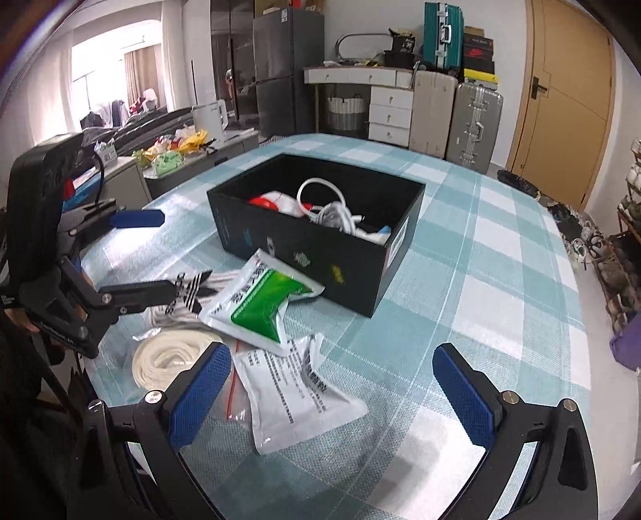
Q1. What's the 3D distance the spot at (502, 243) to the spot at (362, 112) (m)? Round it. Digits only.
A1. 2.00

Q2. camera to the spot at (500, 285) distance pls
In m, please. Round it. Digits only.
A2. 0.22

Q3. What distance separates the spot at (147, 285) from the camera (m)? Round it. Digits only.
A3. 0.12

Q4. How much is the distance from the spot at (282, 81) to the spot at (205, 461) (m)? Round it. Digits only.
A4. 2.56

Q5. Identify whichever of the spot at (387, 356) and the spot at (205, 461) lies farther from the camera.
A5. spot at (387, 356)

